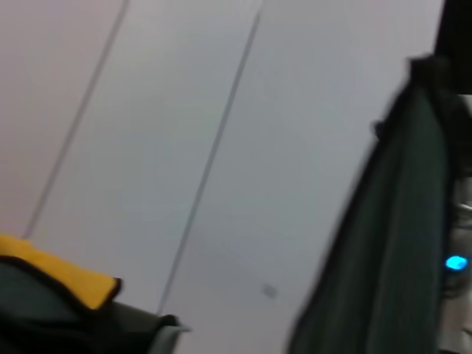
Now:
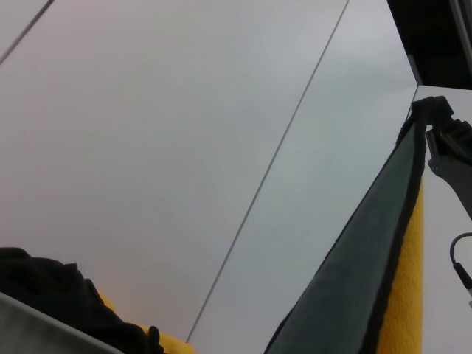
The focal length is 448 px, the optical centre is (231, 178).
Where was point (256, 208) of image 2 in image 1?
[105, 78]
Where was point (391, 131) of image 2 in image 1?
out of view
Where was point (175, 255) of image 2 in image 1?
[0, 139]
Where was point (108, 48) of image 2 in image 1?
out of view
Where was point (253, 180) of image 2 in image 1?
[98, 42]
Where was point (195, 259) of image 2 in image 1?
[28, 143]
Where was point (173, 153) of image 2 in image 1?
out of view
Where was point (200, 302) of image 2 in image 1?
[42, 193]
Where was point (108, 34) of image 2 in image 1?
out of view
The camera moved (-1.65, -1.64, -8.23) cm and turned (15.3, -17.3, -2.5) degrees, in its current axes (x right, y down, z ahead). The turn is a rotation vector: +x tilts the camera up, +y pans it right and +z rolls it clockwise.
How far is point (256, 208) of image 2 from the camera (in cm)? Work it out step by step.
Same point in image 1: (105, 78)
Lens distortion: small
Corrected for the turn = (105, 78) rotated by (-15.3, 17.3, 2.5) degrees = (247, 199)
Disparity in x = 247 - 256 = -9 px, too small to triangulate
Estimated depth: about 71.5 cm
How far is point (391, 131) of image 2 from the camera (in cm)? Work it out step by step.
Same point in image 1: out of view, so can't triangulate
Estimated depth: about 105.6 cm
